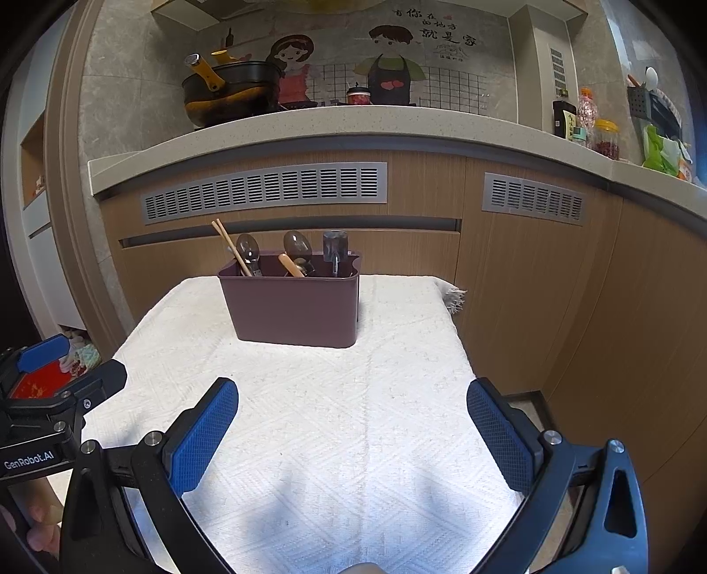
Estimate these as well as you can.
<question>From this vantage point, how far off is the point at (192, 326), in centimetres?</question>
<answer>40.4 centimetres</answer>
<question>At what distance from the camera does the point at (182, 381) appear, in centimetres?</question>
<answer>29.6 centimetres</answer>
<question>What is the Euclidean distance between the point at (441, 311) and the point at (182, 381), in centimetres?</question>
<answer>40.0 centimetres</answer>
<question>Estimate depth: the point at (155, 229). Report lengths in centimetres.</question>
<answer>53.1 centimetres</answer>
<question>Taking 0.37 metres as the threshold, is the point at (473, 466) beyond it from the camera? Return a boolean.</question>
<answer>False</answer>
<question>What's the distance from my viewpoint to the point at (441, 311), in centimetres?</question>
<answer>42.9 centimetres</answer>
